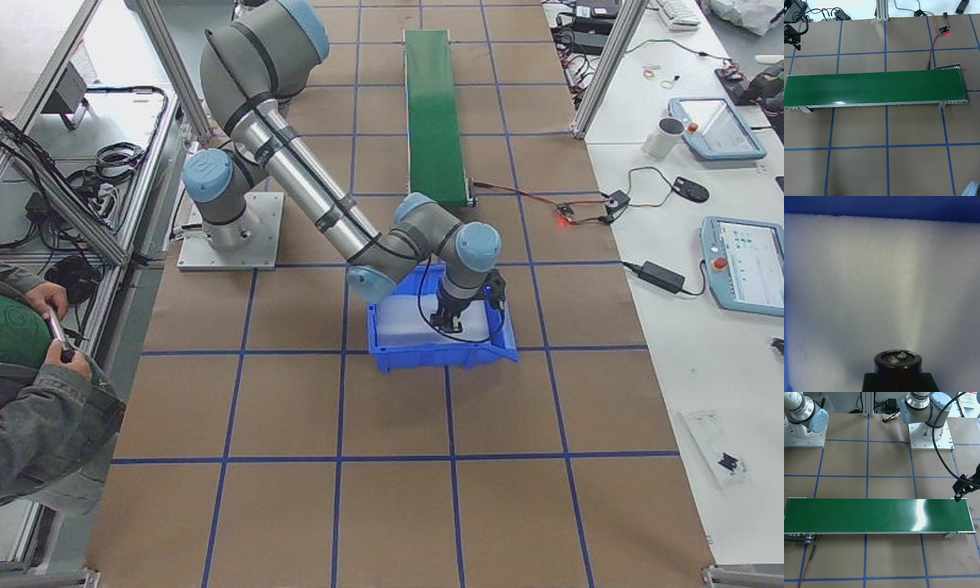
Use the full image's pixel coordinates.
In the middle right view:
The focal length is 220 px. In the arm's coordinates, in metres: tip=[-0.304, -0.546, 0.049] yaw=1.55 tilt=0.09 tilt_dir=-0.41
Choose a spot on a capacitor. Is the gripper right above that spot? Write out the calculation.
Capacitor: at (898, 371)
Where the gripper would land: (896, 368)
Gap right in the picture ≈ -0.001 m
Gap up in the picture ≈ 0.026 m
Picture right, in the arm's axes = (cos(yaw), sin(yaw)) = (cos(1.55), sin(1.55)) = (0.021, 1.000)
Picture up, in the arm's axes = (-sin(yaw), cos(yaw)) = (-1.000, 0.021)
Move = gap right × picture right + gap up × picture up = -0.001 × (0.021, 1.000) + 0.026 × (-1.000, 0.021) = (-0.026, 0.000) m
Target = tip + move = (-0.304, -0.546) + (-0.026, 0.000) = (-0.330, -0.546) m
Length of the move = √((-0.026)² + 0.000²) = 0.026 m
Lined up (within 0.02 m)? 0.026 ≥ 0.02, so no
